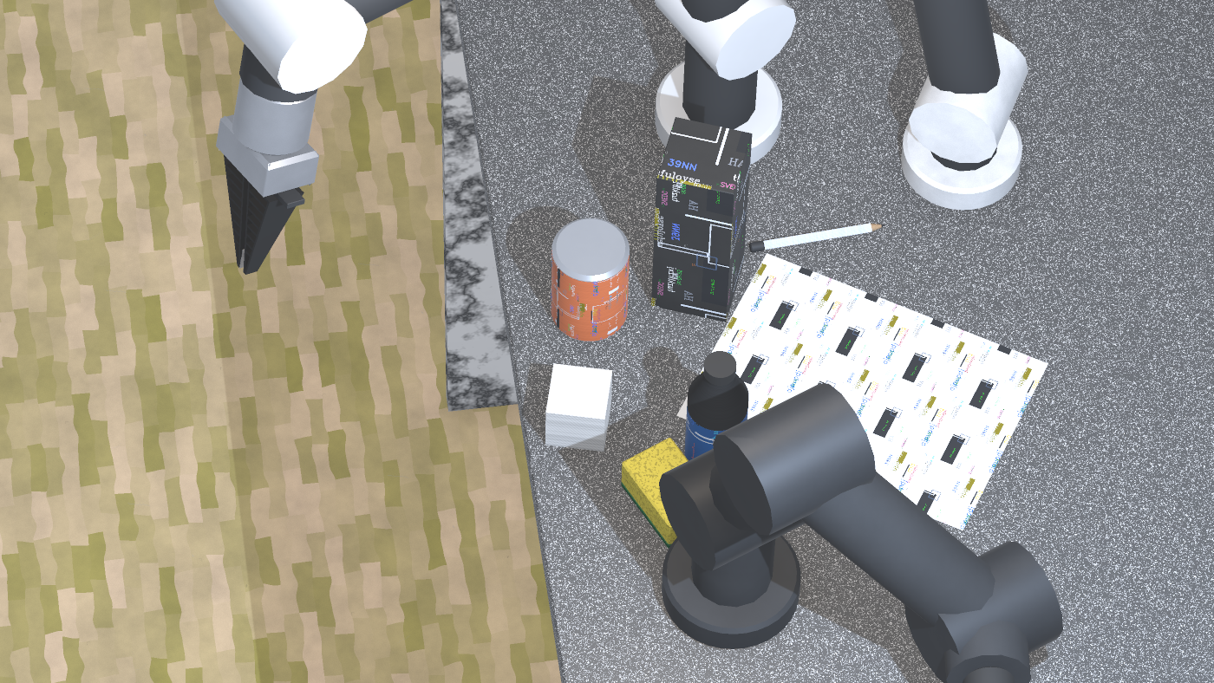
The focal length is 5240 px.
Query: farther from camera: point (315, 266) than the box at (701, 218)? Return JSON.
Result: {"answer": true}
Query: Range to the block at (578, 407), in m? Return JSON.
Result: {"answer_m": 4.93}
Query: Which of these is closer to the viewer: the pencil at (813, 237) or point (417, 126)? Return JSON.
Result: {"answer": "pencil at (813, 237)"}
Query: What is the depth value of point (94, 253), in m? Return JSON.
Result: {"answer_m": 6.10}
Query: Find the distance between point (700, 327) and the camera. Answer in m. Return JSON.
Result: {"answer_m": 5.05}
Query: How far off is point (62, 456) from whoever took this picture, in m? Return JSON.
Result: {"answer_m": 5.94}
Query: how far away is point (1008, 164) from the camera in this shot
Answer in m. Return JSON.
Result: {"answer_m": 5.12}
